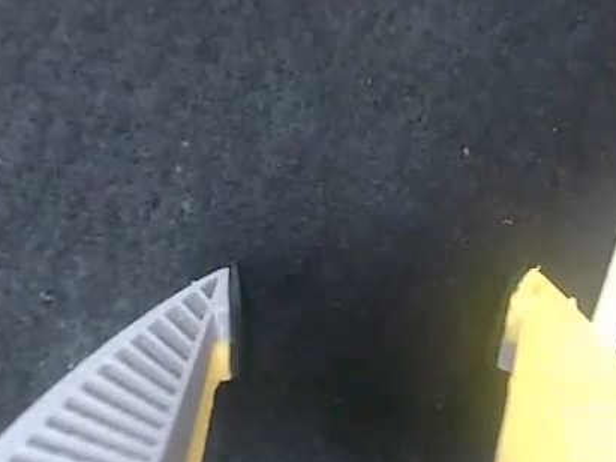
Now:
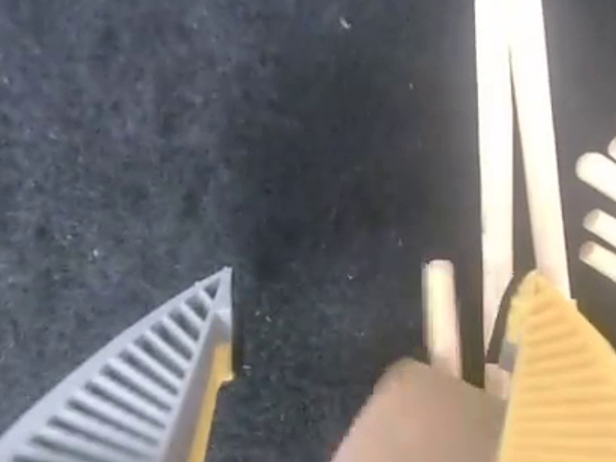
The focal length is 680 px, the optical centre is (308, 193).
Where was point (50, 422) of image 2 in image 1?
on the gripper
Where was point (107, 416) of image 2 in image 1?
on the gripper
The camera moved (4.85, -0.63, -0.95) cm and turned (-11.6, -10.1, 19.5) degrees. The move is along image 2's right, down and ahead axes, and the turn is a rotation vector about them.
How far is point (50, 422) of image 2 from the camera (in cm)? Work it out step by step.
In image 1: it moves with the camera, so can't triangulate
Estimated depth ≈ 8.9 cm
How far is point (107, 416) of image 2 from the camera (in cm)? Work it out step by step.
In image 1: it moves with the camera, so can't triangulate
Estimated depth ≈ 9.1 cm
